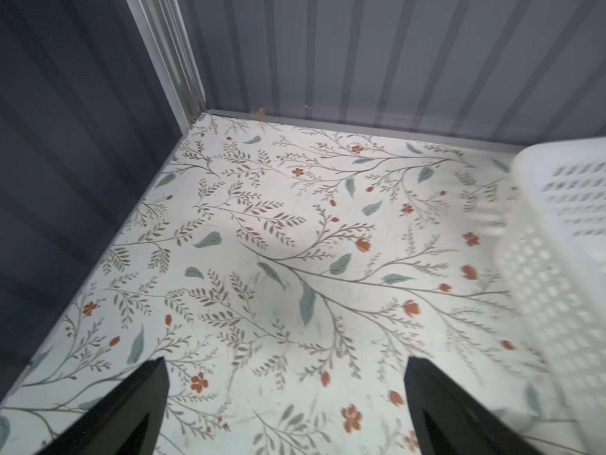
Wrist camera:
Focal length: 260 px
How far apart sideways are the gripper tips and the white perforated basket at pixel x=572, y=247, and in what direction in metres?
0.175 meters right
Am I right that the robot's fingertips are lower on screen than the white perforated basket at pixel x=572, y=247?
yes
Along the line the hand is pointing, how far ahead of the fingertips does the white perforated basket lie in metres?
0.070 meters
